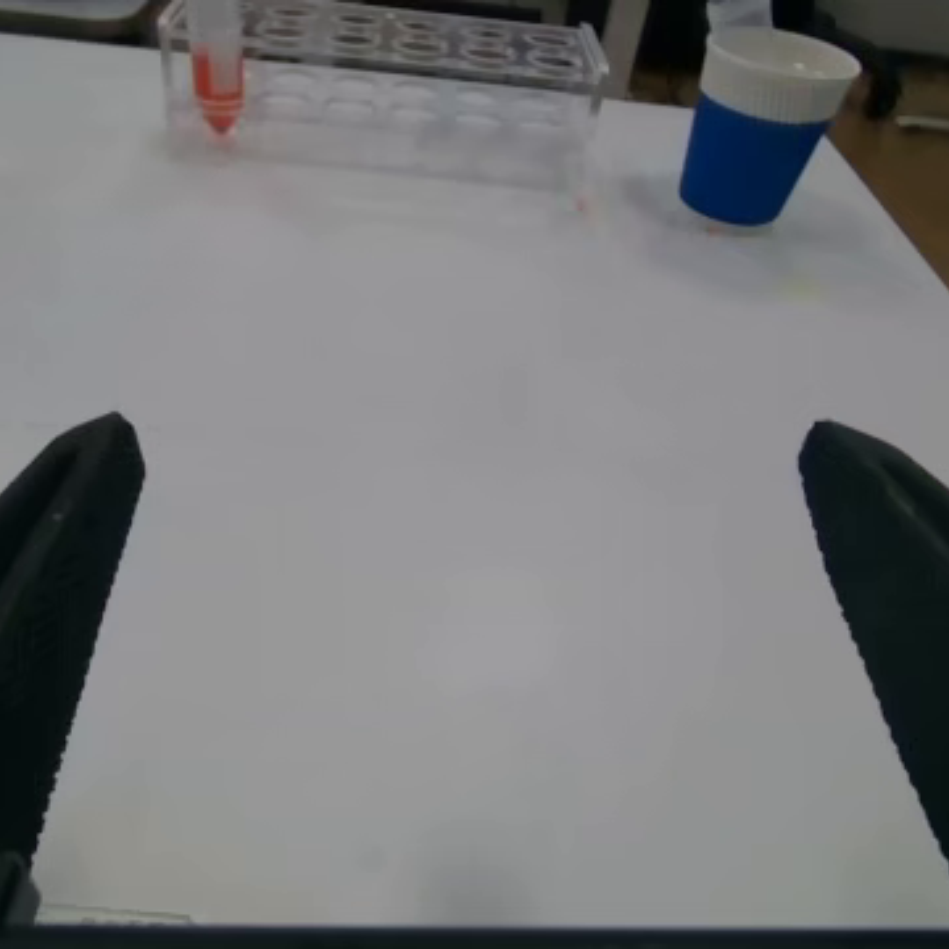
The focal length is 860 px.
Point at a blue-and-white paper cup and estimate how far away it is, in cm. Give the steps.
Position in the image: (778, 77)
Edges: (696, 116), (817, 139)
Size in pixels = √((817 - 696)² + (139 - 116)²) = 123 px
True size ≈ 6.3 cm
Distance from the camera = focal length · true size / size in pixels = 860 · 6.3 / 123 = 44.0 cm
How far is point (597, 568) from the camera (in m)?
0.301
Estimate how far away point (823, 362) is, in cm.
40.3
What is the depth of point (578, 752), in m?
0.250
